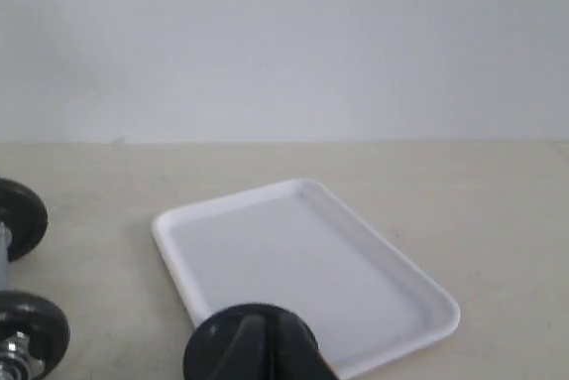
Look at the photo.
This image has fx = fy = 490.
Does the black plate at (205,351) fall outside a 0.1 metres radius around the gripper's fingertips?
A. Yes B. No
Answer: A
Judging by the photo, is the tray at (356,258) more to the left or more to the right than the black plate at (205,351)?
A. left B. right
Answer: B
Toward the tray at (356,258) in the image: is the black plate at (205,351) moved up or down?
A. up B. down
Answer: A
